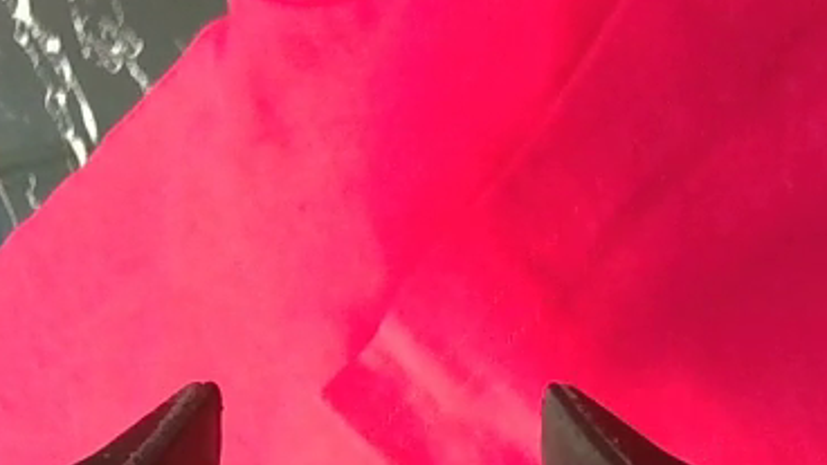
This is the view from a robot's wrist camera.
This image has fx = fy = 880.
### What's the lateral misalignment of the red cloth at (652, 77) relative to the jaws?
1.7 inches right

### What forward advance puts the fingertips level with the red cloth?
1.2 inches

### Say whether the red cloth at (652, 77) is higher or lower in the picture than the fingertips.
higher

